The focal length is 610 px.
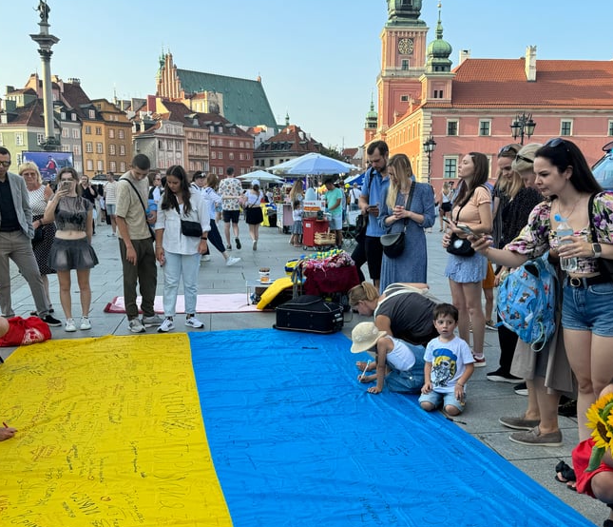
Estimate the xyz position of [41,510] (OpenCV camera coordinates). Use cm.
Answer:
(-131, 122, 286)

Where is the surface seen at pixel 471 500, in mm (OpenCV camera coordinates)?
(831, 1197, 3077)

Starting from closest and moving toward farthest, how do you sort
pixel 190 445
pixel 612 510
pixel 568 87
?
pixel 612 510 < pixel 190 445 < pixel 568 87

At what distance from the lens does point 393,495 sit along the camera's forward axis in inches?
123

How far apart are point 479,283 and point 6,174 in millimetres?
4882

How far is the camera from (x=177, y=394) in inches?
182

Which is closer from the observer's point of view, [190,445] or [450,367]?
[190,445]

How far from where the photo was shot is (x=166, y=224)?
6569mm

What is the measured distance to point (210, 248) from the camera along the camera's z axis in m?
15.0

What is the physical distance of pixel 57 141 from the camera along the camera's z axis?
31.5 m

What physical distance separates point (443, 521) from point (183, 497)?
4.23ft

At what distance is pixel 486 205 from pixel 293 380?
2.07m

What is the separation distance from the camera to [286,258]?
13.4 meters

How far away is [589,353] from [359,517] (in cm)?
144

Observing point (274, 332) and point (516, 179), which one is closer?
point (516, 179)

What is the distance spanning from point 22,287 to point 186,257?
4.21 m

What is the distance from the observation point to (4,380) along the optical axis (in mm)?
4889

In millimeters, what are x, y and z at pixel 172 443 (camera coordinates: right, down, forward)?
(-841, 1132, 3713)

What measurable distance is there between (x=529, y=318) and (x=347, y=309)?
12.3 feet

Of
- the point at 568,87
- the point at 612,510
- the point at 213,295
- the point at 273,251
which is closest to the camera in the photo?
the point at 612,510

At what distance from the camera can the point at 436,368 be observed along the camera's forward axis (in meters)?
4.44

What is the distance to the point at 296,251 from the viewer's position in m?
14.8

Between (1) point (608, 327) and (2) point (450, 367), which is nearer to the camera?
(1) point (608, 327)
